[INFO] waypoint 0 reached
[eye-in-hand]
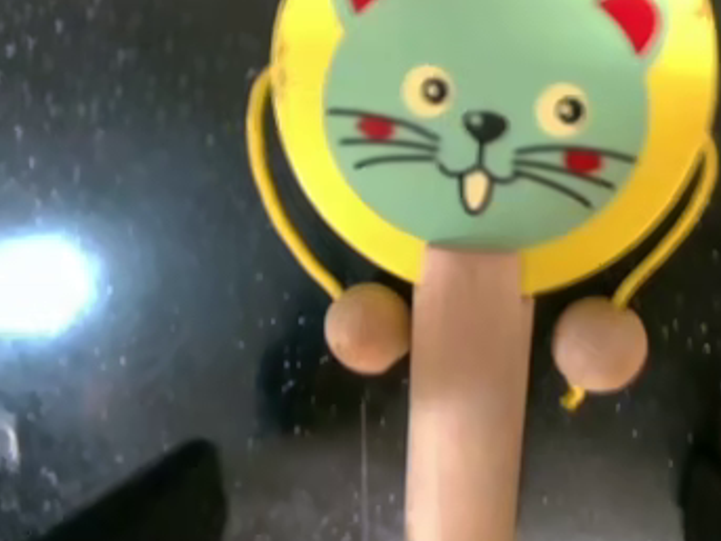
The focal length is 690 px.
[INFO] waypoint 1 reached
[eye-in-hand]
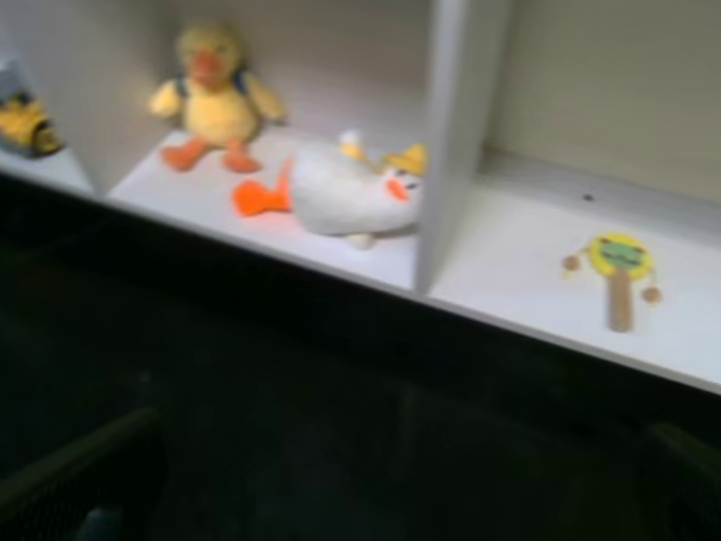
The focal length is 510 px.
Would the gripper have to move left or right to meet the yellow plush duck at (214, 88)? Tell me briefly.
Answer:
My answer: left.
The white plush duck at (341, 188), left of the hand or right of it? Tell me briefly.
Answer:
Should be left.
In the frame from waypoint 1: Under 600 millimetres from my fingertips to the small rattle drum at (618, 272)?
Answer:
yes
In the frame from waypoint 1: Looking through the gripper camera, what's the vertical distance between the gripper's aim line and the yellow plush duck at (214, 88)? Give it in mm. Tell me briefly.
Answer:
Around 2 millimetres up, I think.
